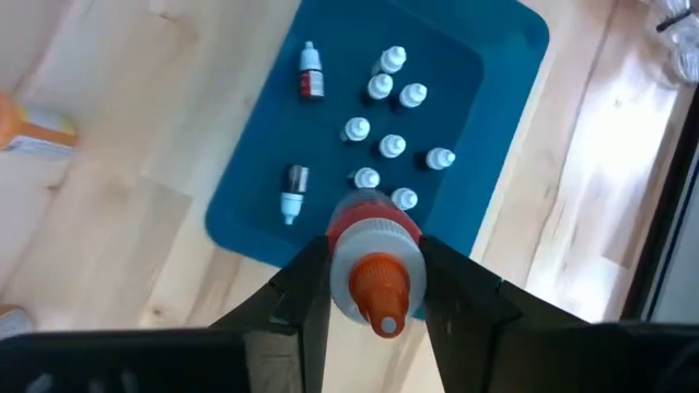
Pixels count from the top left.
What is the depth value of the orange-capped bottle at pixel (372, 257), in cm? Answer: Approximately 9.2 cm.
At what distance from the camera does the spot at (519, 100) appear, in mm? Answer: Approximately 284 mm.
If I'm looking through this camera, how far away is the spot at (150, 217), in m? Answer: Approximately 0.275 m.
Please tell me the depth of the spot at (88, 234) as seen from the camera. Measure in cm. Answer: Approximately 26.5 cm.
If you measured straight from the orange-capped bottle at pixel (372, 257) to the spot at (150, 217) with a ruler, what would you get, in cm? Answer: Approximately 24.4 cm.
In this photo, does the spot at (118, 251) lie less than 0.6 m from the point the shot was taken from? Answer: Yes.
